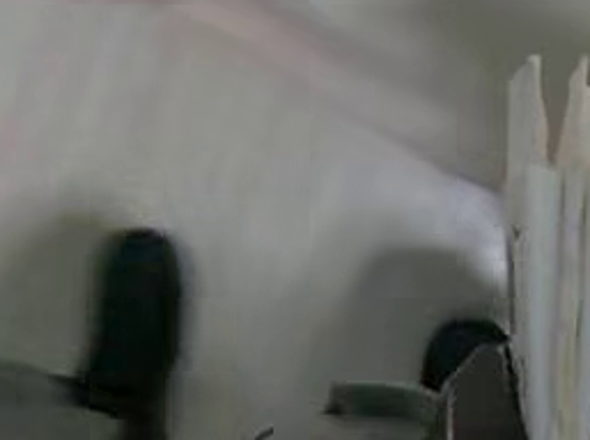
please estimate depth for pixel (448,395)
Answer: roughly 3 inches
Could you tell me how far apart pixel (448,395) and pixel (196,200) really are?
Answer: roughly 23 inches
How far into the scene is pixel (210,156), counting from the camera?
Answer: roughly 26 inches
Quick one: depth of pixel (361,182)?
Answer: roughly 25 inches
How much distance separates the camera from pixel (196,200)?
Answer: roughly 26 inches
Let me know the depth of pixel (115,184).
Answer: roughly 25 inches
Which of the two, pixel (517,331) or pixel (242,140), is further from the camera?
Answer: pixel (242,140)
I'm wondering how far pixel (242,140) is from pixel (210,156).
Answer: roughly 1 inch
